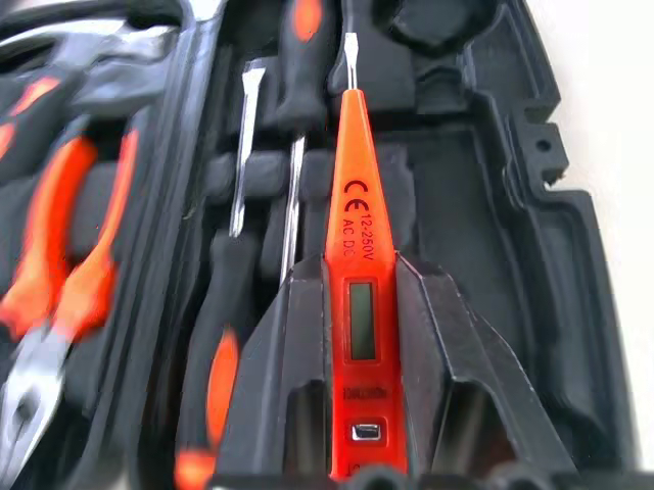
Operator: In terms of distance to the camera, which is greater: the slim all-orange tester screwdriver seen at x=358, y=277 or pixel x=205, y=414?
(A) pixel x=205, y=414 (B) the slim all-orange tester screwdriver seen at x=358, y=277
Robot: (A)
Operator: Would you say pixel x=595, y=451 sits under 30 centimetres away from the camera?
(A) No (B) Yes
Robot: (B)
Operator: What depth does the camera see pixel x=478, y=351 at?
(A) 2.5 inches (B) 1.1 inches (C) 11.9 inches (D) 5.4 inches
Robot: (A)
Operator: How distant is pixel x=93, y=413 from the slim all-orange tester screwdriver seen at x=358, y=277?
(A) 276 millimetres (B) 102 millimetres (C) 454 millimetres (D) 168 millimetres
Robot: (B)
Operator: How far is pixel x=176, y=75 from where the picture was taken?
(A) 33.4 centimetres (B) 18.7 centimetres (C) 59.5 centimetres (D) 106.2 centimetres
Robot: (B)
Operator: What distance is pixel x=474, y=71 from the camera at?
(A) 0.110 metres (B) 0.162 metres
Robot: (B)
